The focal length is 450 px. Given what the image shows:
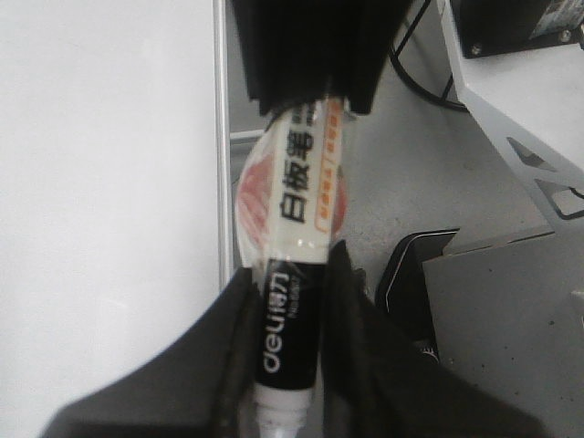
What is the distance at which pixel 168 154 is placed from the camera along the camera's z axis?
394mm

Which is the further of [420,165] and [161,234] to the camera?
[420,165]

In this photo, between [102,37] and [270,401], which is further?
[102,37]

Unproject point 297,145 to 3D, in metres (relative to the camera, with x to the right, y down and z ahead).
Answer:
(0.001, -0.013, 0.112)

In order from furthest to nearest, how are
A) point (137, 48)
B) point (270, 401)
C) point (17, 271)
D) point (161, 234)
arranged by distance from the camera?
point (137, 48) > point (161, 234) > point (17, 271) > point (270, 401)

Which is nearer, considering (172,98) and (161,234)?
(161,234)

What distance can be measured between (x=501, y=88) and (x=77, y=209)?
1.231ft

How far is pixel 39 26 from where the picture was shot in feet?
1.076

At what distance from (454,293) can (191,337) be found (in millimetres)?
758

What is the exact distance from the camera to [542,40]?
406 mm

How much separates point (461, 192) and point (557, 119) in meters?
0.775

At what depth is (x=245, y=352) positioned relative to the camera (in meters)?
0.087

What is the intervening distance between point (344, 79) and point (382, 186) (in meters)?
1.087

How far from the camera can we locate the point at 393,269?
1.003 m

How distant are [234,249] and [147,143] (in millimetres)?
129

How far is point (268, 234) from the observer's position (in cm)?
11.4

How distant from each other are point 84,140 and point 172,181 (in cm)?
8.0

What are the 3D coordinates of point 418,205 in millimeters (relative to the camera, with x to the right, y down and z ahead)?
(322, 18, 1148)

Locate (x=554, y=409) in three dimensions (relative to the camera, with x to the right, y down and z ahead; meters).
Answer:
(0.310, 0.250, 0.533)

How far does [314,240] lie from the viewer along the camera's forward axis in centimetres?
11.2

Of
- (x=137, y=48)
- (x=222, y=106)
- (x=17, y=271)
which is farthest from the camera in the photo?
(x=222, y=106)

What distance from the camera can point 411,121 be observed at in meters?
1.234

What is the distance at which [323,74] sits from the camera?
10.7cm
